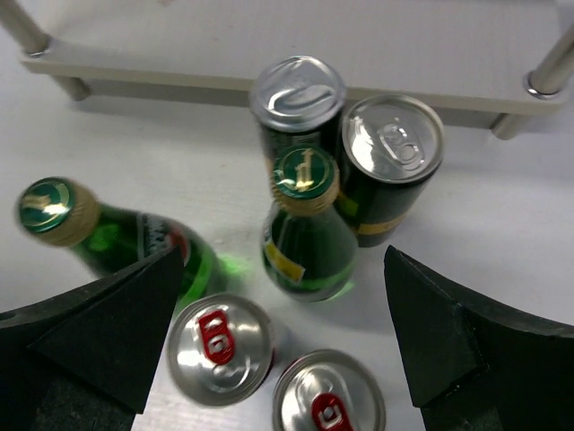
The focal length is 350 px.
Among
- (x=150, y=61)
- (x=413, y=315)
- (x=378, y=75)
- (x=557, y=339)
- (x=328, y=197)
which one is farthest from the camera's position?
(x=150, y=61)

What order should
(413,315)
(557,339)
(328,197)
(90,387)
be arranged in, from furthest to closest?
1. (328,197)
2. (413,315)
3. (90,387)
4. (557,339)

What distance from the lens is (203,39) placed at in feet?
1.08

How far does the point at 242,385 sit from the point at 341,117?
15.0 centimetres

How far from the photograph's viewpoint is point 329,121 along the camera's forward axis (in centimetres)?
19.8

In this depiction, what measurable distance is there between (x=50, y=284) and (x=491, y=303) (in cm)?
36.0

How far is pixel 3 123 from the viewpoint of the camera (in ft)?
1.27

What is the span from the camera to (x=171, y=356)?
0.16 meters

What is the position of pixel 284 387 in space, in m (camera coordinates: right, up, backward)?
(-0.004, -0.079, -0.159)

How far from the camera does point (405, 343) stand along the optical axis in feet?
0.39

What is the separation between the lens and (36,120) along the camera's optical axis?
15.23 inches

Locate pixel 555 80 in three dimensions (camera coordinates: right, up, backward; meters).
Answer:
(0.203, 0.104, -0.272)

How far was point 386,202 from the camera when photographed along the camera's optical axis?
0.669 feet

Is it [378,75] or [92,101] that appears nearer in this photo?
[378,75]

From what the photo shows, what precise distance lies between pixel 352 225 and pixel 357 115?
0.287 feet

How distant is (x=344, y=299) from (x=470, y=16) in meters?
0.28

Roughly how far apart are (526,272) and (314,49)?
269 mm

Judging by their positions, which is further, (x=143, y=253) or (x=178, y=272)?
(x=143, y=253)

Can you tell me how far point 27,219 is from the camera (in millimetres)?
137

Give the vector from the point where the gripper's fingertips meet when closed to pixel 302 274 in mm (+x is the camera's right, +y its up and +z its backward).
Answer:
(10, -16, -53)

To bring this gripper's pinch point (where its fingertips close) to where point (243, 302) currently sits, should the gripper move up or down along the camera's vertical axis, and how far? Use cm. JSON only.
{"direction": "down", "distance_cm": 2.6}

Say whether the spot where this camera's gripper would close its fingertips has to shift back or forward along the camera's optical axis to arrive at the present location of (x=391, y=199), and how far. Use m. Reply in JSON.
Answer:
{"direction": "forward", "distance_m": 0.050}

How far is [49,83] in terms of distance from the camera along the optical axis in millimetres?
404

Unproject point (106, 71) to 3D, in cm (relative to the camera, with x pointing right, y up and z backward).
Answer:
(-17.6, 13.3, -32.7)

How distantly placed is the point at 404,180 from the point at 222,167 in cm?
21.7

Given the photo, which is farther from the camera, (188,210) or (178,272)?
(188,210)

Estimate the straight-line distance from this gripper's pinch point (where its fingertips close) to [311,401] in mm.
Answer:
67
